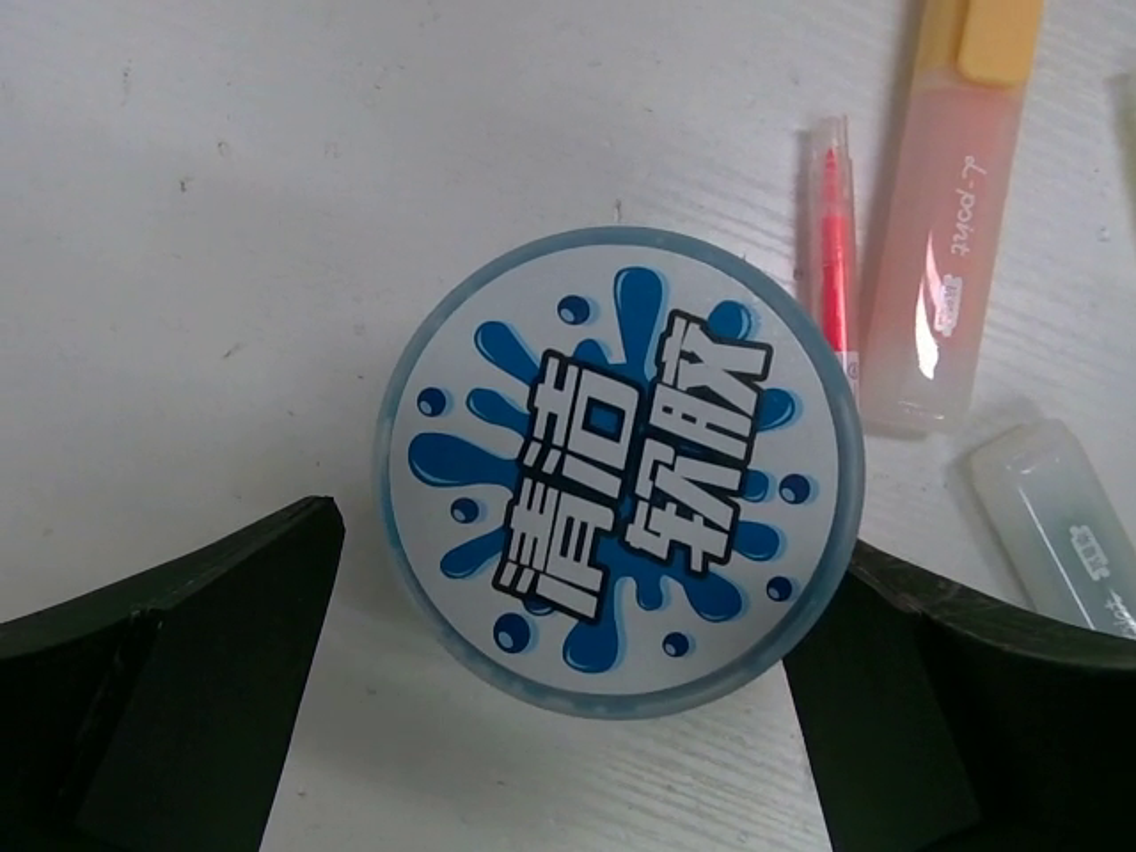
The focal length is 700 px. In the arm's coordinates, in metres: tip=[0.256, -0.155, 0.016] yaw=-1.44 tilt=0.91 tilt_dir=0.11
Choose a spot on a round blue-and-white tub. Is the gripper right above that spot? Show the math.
Round blue-and-white tub: pixel (622, 471)
Where the gripper would land: (545, 511)
Error right in the picture: about 0.011 m
Error up in the picture: about 0.011 m
Picture right, in the arm's axes = (cos(yaw), sin(yaw)) = (cos(-1.44), sin(-1.44)) = (0.130, -0.991)
Picture up, in the arm's axes = (-sin(yaw), cos(yaw)) = (0.991, 0.130)
Move = error right * picture right + error up * picture up = 0.011 * (0.130, -0.991) + 0.011 * (0.991, 0.130) = (0.012, -0.009) m
Target = tip + move = (0.256, -0.155) + (0.012, -0.009) = (0.268, -0.164) m
Distance to move = sqrt(0.012^2 + (-0.009)^2) = 0.015 m
Lined up (within 0.02 m)? 0.015 < 0.02, so yes
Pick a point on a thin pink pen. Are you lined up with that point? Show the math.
Thin pink pen: pixel (831, 231)
Where the gripper would land: (545, 511)
Error right in the picture: about 0.065 m
Error up in the picture: about 0.061 m
Picture right, in the arm's axes = (cos(yaw), sin(yaw)) = (cos(-1.44), sin(-1.44)) = (0.130, -0.991)
Picture up, in the arm's axes = (-sin(yaw), cos(yaw)) = (0.991, 0.130)
Move = error right * picture right + error up * picture up = 0.065 * (0.130, -0.991) + 0.061 * (0.991, 0.130) = (0.069, -0.056) m
Target = tip + move = (0.256, -0.155) + (0.069, -0.056) = (0.325, -0.211) m
Distance to move = sqrt(0.069^2 + (-0.056)^2) = 0.089 m
Lined up (within 0.02 m)? 0.089 >= 0.02, so no
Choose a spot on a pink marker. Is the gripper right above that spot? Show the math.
Pink marker: pixel (950, 213)
Where the gripper would land: (545, 511)
Error right in the picture: about 0.087 m
Error up in the picture: about 0.062 m
Picture right, in the arm's axes = (cos(yaw), sin(yaw)) = (cos(-1.44), sin(-1.44)) = (0.130, -0.991)
Picture up, in the arm's axes = (-sin(yaw), cos(yaw)) = (0.991, 0.130)
Move = error right * picture right + error up * picture up = 0.087 * (0.130, -0.991) + 0.062 * (0.991, 0.130) = (0.073, -0.078) m
Target = tip + move = (0.256, -0.155) + (0.073, -0.078) = (0.329, -0.233) m
Distance to move = sqrt(0.073^2 + (-0.078)^2) = 0.107 m
Lined up (within 0.02 m)? 0.107 >= 0.02, so no
